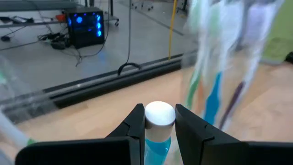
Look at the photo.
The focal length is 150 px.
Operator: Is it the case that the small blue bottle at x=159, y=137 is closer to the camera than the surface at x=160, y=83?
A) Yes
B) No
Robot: A
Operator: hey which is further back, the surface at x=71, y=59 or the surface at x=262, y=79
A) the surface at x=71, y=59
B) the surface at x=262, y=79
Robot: A
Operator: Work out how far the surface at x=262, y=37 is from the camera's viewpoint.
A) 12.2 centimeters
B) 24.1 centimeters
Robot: A
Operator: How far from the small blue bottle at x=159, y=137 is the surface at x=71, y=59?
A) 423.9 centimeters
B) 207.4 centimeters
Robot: B
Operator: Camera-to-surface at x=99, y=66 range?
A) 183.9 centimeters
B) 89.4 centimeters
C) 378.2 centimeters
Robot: A
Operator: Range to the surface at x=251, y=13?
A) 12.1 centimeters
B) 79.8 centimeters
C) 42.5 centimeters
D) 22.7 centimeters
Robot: A
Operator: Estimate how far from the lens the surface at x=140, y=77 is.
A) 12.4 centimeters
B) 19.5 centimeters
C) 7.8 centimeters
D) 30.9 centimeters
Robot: D
